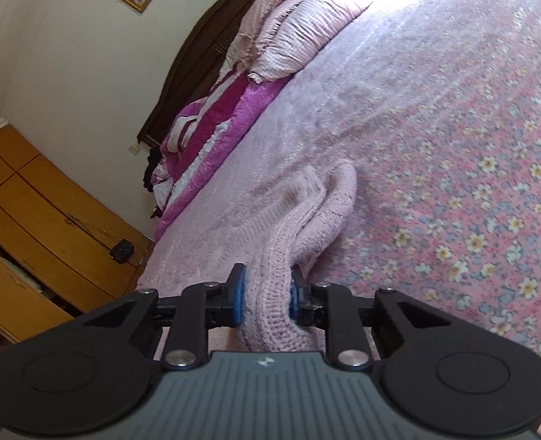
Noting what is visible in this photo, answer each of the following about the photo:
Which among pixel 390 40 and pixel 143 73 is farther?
pixel 143 73

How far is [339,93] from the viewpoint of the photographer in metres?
0.44

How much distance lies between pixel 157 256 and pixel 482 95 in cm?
117.6

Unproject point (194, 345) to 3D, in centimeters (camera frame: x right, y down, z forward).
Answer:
(-1.8, 3.0, 6.3)

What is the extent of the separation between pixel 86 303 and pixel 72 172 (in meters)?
1.31

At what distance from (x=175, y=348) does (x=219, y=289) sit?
0.144 feet

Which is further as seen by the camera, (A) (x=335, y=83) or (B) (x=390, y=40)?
(A) (x=335, y=83)

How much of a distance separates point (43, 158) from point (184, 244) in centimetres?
261.4

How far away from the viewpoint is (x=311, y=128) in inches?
17.25

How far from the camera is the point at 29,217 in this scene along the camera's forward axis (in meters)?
1.86

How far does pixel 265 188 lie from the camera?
0.43 meters

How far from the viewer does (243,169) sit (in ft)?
2.21

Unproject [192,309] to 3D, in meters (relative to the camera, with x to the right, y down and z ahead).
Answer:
(-0.023, 0.027, 0.082)

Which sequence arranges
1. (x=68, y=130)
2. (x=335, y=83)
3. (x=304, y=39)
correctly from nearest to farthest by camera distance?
1. (x=335, y=83)
2. (x=304, y=39)
3. (x=68, y=130)

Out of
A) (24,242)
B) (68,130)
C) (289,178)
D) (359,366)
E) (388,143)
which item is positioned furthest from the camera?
(68,130)

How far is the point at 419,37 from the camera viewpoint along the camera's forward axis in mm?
299

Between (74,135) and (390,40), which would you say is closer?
(390,40)

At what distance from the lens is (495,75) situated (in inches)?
5.78

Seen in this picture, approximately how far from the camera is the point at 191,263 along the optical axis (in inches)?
20.16

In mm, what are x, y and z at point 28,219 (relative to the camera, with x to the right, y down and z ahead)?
(-2042, 32, 1848)

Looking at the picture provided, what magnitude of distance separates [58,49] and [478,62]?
2.78 m

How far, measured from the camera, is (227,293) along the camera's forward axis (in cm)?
10.6

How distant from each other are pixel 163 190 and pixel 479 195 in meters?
2.07
